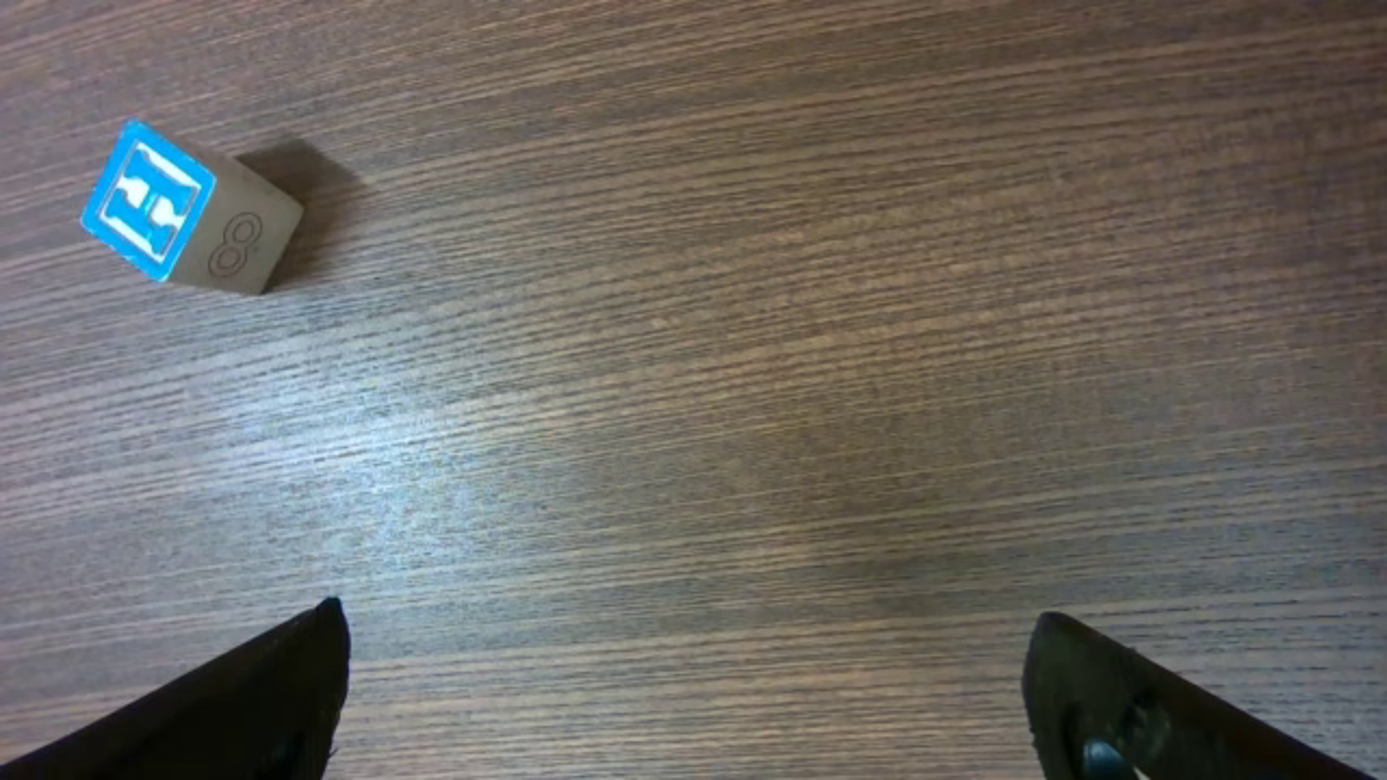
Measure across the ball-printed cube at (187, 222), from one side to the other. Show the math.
Real size ≈ 3.6 cm
Opposite edges: (160, 281), (220, 153)
Apparent size = √((220 − 160)² + (281 − 153)²) = 141 px
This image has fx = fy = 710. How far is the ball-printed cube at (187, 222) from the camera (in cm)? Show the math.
Distance = focal length × real size ÷ apparent size = 710 × 3.6 ÷ 141 = 18.1 cm
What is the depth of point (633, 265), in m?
0.182
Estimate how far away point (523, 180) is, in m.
0.187
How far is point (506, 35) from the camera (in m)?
0.187
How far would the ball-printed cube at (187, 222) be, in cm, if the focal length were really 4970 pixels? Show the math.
Distance = focal length × real size ÷ apparent size = 4970 × 3.6 ÷ 141 = 126.9 cm
